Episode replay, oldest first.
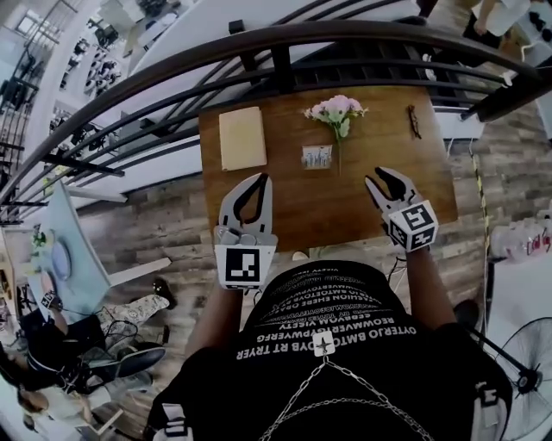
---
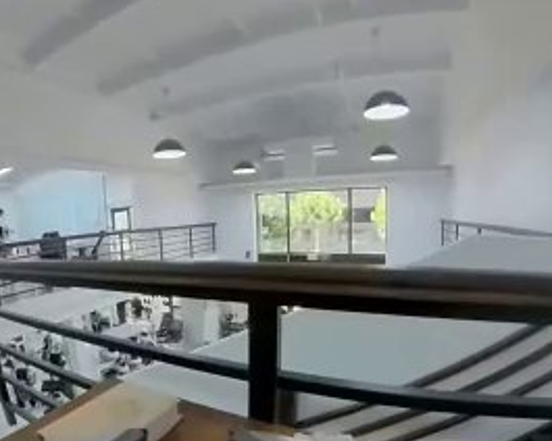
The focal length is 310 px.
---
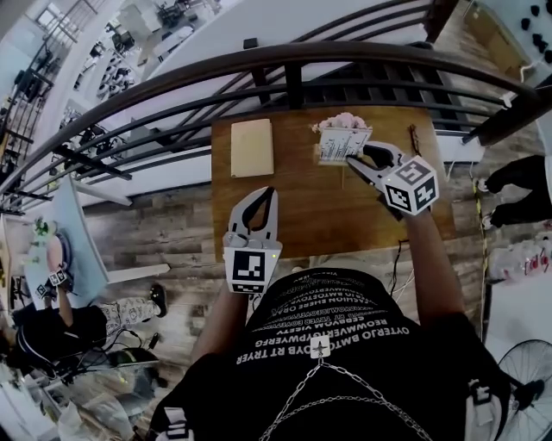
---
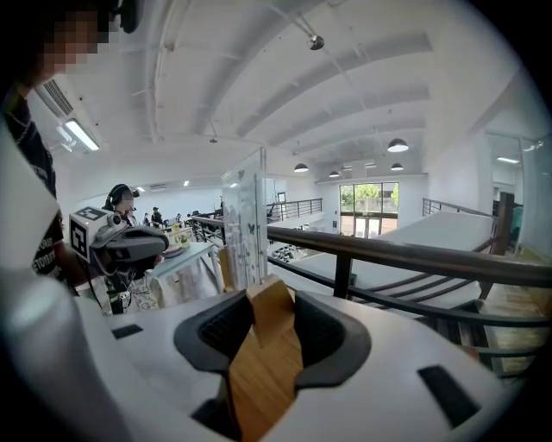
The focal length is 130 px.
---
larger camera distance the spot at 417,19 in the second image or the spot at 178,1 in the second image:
The spot at 417,19 in the second image.
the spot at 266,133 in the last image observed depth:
4.04 metres.
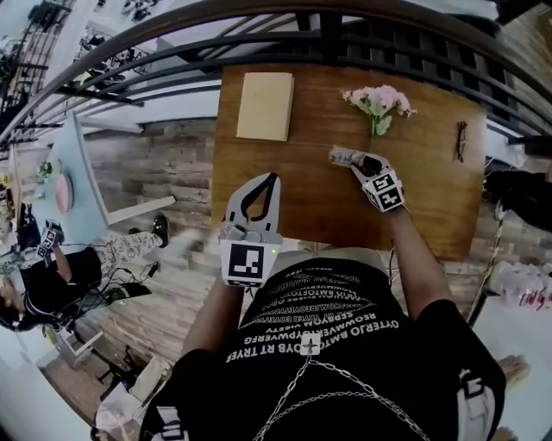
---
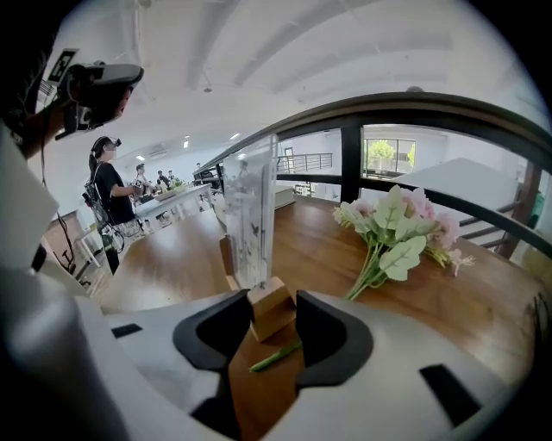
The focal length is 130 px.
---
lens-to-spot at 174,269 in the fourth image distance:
0.94 metres.
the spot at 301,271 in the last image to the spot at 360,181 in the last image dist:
0.32 metres.
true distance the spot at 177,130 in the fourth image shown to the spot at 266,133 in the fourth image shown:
2.81 metres.
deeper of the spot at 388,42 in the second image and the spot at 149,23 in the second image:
The spot at 388,42 in the second image.
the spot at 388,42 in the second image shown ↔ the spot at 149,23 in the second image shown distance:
3.24 metres.
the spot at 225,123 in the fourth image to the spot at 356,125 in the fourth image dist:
4.13 metres.
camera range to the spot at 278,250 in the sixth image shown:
0.20 metres.
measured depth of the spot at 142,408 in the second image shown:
0.45 metres.
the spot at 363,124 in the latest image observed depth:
0.25 metres.
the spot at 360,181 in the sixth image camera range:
0.32 metres.
